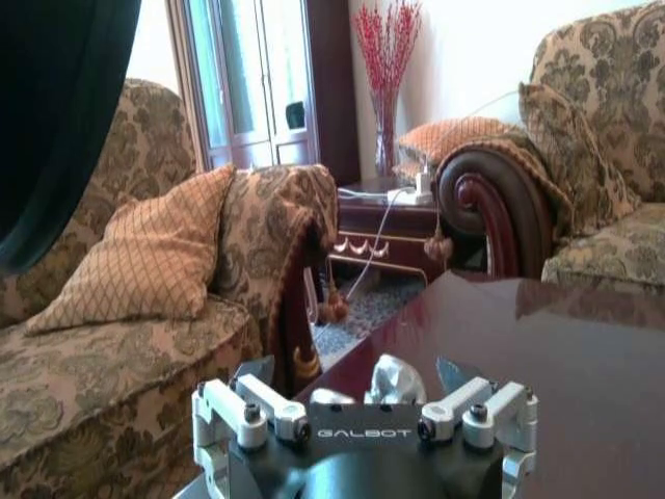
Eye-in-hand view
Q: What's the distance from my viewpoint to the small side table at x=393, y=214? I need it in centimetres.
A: 134 cm
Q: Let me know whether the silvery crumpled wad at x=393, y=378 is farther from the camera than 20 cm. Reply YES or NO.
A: YES
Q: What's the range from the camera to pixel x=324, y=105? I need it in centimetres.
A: 212 cm
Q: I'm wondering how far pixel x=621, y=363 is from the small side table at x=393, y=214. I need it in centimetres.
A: 102 cm
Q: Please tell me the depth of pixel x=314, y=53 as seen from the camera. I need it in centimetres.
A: 204 cm
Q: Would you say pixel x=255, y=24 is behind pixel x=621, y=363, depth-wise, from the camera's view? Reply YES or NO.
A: YES
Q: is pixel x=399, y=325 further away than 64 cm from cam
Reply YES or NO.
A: NO
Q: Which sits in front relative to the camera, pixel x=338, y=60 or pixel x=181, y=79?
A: pixel x=338, y=60
